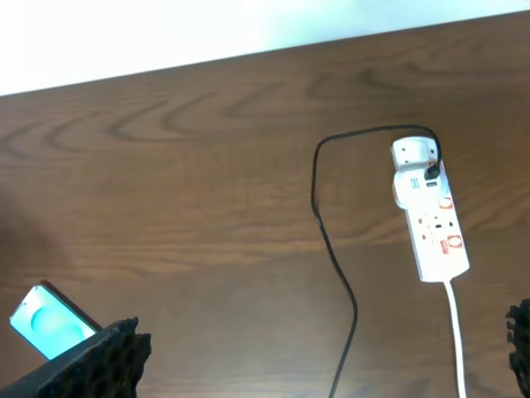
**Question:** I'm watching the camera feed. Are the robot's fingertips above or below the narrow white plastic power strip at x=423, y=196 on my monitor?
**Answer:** below

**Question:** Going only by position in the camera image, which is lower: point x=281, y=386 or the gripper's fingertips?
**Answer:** point x=281, y=386

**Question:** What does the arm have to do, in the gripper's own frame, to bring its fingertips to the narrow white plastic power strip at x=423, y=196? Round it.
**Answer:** right 14 centimeters, down 12 centimeters and forward 38 centimeters

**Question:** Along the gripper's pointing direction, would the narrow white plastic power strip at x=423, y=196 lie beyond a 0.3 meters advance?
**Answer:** yes

